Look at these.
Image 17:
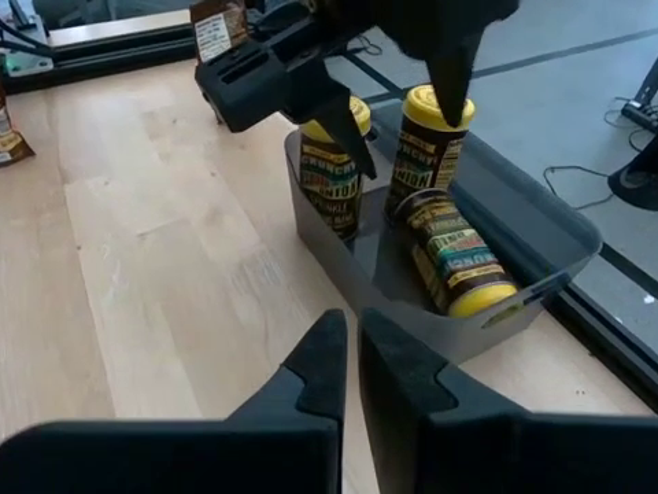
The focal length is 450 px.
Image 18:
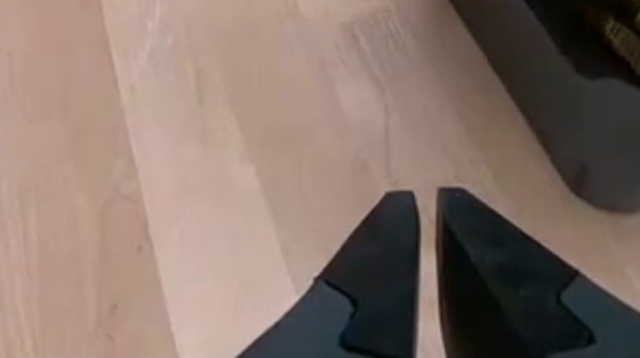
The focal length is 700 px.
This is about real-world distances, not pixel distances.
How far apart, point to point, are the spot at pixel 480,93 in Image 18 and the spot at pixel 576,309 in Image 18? 10.2 inches
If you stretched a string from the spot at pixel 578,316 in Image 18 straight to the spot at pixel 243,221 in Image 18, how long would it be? 8.9 inches
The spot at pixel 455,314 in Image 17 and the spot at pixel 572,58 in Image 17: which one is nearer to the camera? The spot at pixel 455,314 in Image 17
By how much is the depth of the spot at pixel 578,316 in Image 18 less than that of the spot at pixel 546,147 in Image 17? 74.0 inches
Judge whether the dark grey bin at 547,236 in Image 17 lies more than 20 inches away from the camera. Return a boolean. False
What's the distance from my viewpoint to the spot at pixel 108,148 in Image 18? 12.0 inches
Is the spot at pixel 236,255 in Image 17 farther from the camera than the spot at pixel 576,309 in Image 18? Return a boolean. True
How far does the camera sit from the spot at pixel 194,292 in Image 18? 10.7 inches
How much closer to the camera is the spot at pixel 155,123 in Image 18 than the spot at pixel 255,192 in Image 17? 4.0 inches
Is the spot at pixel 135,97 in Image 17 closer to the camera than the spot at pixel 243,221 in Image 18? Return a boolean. False
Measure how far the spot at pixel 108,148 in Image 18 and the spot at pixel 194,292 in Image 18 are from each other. 3.1 inches
